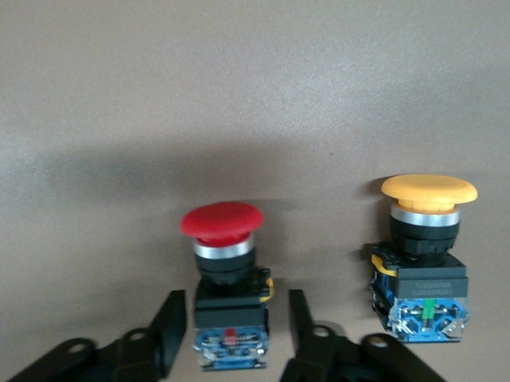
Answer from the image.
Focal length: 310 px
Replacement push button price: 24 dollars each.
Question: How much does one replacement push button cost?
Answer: 24 dollars

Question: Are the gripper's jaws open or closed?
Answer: Open

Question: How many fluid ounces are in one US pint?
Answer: 16 fluid ounces

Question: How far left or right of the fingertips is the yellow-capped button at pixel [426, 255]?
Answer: right by 8.7 centimeters

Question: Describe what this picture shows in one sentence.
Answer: Two mushroom-style push buttons, one red and one yellow, lie on a plain grey surface with the black jaws of a gripper at the bottom edge.

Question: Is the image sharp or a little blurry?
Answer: A little blurry

